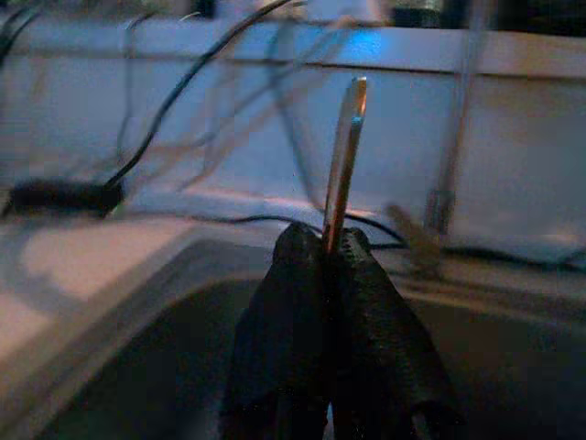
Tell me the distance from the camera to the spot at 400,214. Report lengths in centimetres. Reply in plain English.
34.4cm.
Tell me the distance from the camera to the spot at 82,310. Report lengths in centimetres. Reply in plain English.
29.9cm.
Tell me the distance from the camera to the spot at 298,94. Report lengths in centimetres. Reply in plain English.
39.7cm.
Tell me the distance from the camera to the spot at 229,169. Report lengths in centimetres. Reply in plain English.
45.5cm.
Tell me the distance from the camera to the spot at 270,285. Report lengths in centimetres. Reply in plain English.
7.5cm.
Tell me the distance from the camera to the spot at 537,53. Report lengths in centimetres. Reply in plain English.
31.7cm.
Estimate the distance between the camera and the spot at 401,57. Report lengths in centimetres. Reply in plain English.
I'd say 35.0cm.
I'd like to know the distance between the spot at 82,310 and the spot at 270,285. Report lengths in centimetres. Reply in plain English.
About 28.6cm.
